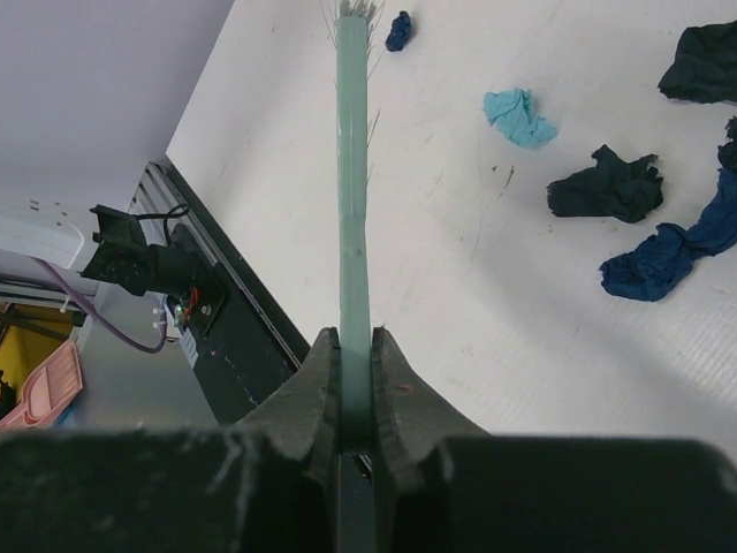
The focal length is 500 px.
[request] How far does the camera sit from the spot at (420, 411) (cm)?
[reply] That's 8.4 cm.
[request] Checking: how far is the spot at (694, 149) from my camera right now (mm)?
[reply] About 298 mm from the camera.
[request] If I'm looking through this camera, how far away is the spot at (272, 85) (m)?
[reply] Depth: 0.644 m.
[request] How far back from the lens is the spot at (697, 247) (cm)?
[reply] Somewhere near 27.9 cm.
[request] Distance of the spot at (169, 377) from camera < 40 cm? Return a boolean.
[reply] false
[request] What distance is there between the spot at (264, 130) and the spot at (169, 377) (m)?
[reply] Roughly 0.357 m.
